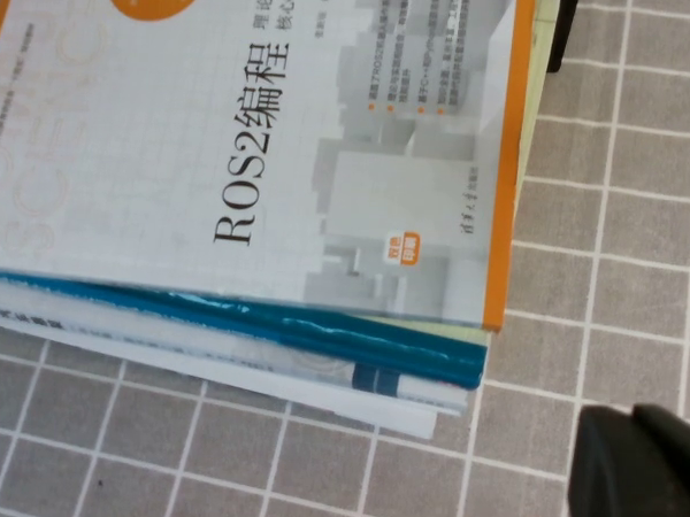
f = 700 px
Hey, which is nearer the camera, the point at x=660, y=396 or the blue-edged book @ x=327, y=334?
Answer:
The blue-edged book @ x=327, y=334.
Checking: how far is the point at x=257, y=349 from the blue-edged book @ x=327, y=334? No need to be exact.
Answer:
4 cm.
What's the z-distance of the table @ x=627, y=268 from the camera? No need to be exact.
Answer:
37 cm.
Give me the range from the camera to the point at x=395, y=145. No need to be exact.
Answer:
31 cm.
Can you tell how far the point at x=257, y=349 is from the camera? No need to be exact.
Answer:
32 cm.
